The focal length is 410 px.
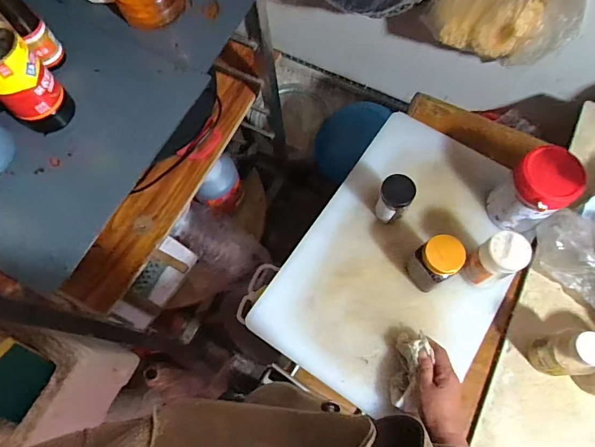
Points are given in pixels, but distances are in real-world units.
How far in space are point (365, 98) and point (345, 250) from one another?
0.783m

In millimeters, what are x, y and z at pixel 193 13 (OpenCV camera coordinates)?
(-175, -354, 699)

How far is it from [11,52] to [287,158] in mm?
786

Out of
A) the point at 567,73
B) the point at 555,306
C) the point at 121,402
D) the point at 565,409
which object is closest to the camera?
the point at 565,409

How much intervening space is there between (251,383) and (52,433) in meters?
0.707

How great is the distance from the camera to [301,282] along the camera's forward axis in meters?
0.730

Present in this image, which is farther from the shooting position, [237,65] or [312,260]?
[237,65]

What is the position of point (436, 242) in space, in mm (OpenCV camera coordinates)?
(216, 29, 636)

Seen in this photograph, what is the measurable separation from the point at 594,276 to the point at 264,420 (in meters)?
0.607

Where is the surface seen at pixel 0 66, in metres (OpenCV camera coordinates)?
(-0.358, -0.189, 0.503)

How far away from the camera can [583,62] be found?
899 millimetres

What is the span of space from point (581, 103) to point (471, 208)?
1.326ft

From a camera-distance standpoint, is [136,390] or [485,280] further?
[136,390]

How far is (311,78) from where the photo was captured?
1381 millimetres

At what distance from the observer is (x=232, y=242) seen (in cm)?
114.9

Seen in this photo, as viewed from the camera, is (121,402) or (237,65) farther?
(121,402)

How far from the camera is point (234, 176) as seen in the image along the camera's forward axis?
110.3 centimetres

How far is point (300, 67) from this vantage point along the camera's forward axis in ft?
4.502

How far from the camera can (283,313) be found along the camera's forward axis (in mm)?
719

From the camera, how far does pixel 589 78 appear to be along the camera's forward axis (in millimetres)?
893

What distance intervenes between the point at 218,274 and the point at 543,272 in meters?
0.817

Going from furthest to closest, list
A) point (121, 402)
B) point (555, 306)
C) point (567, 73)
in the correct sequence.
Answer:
point (121, 402) → point (567, 73) → point (555, 306)

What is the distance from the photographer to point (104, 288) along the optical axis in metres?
0.815
